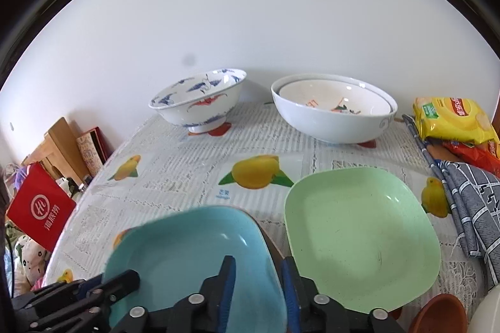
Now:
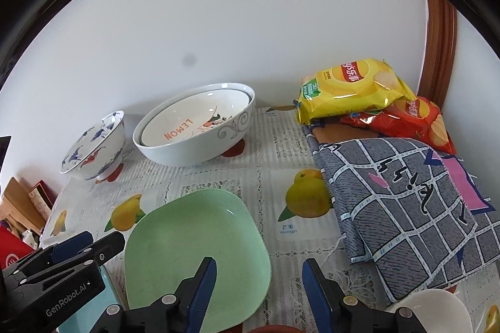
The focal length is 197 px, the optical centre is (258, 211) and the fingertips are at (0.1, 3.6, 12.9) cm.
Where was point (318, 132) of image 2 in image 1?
[432, 149]
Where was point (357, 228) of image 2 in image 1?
[476, 228]
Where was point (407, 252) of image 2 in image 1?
out of view
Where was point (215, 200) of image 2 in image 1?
[389, 181]
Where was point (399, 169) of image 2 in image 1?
[490, 194]
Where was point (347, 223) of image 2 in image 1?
[468, 225]
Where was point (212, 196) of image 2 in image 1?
[384, 177]
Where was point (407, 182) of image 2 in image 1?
[494, 206]
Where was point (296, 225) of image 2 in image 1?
[432, 220]
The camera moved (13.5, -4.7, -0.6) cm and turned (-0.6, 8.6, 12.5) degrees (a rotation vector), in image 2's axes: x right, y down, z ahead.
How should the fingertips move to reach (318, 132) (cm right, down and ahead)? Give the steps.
In image 1: (432, 149)
Lens distortion: too large to triangulate
Depth by eye ≈ 26.2 cm
Right of the camera ≈ 8.8 cm
Down from the camera ≈ -11.6 cm
Offset = (right, down, depth) - fingertips = (8.8, -11.6, 26.2) - (0.1, 3.6, 12.9) = (8.7, -15.2, 13.3) cm
Between the fingers? no
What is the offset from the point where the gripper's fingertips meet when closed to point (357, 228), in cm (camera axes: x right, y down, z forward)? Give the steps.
In image 1: (476, 228)
Lens distortion: too large to triangulate
Depth by eye ≈ 15.0 cm
Right of the camera ≈ 8.3 cm
Down from the camera ≈ 1.4 cm
Offset = (right, down, depth) - fingertips = (8.3, 1.4, 15.0) - (0.1, 3.6, 12.9) = (8.2, -2.2, 2.1) cm
Between the fingers? no
